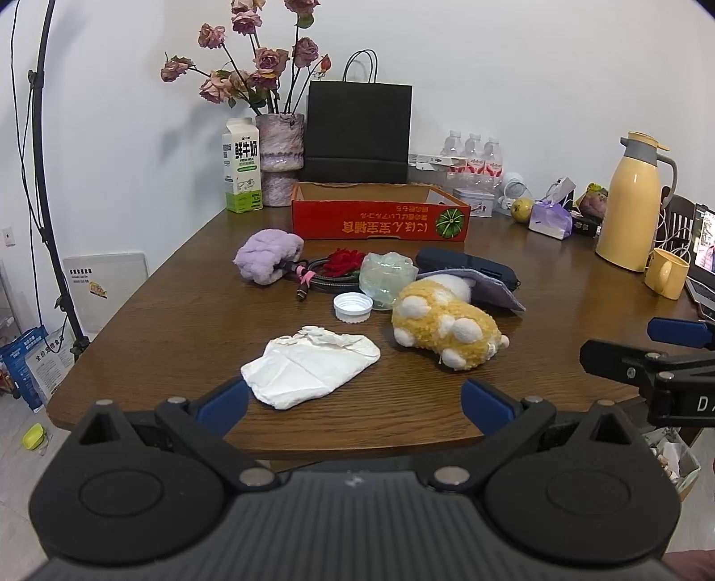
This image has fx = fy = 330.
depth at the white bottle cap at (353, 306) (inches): 13.9
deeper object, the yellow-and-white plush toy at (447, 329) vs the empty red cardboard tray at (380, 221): empty red cardboard tray
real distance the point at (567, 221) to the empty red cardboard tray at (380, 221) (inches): 20.4
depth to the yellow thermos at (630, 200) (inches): 20.6
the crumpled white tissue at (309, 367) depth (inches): 10.6
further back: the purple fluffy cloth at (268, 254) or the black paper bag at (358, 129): black paper bag
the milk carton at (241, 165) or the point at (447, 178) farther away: point at (447, 178)
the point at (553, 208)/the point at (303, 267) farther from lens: point at (553, 208)
